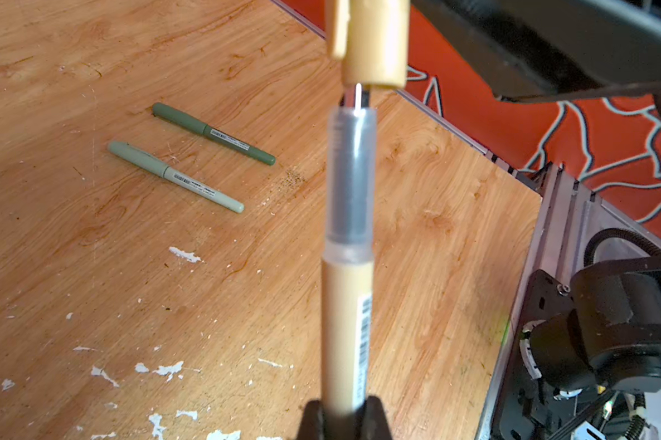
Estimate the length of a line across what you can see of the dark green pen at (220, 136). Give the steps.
Real span ≈ 14.0 cm
Endpoints: (153, 106), (275, 161)
Span in the image = sqrt((275 - 153)^2 + (161 - 106)^2) = 134 px
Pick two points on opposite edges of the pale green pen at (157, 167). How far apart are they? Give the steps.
Real span ≈ 14.0 cm
Endpoints: (109, 143), (243, 210)
Span in the image = sqrt((243 - 109)^2 + (210 - 143)^2) = 150 px
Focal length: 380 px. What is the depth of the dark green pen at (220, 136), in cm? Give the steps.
Distance from the camera = focal length * real span / span in the image = 380 * 14.0 / 134 = 39.7 cm
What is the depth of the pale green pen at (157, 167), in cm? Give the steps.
Distance from the camera = focal length * real span / span in the image = 380 * 14.0 / 150 = 35.5 cm
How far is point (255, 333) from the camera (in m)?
0.317
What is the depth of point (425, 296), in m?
0.388
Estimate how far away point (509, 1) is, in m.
0.075
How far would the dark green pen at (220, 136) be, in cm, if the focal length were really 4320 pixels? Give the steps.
Distance from the camera = focal length * real span / span in the image = 4320 * 14.0 / 134 = 451.3 cm
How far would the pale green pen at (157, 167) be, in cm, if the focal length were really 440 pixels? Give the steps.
Distance from the camera = focal length * real span / span in the image = 440 * 14.0 / 150 = 41.1 cm
